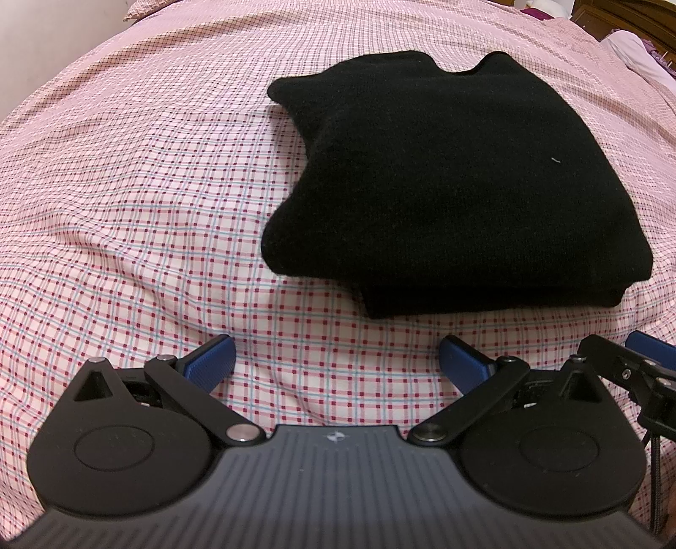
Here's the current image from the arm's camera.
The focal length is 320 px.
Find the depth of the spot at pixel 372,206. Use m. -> Approximately 0.124 m.
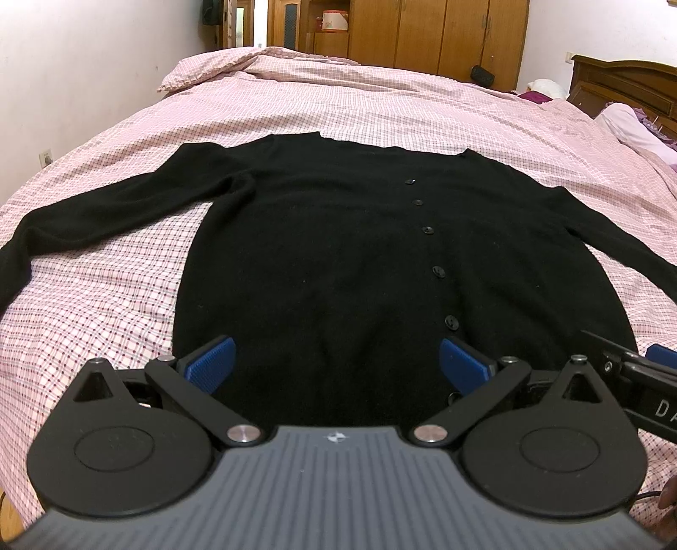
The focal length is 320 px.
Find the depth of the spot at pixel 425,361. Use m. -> Approximately 0.185 m.
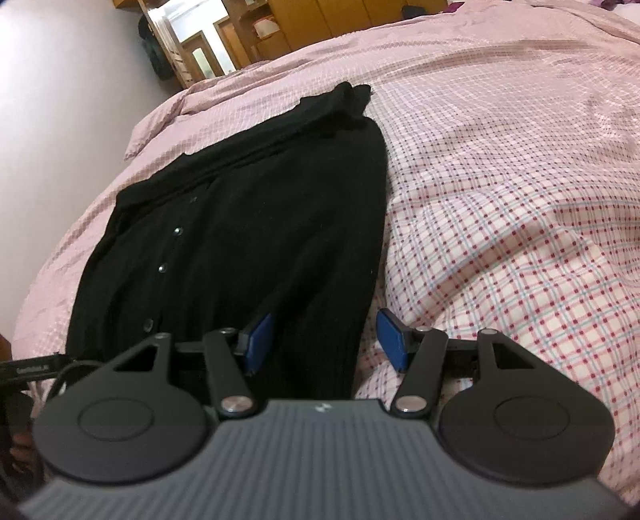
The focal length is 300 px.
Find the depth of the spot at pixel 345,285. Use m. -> Approximately 0.167 m.
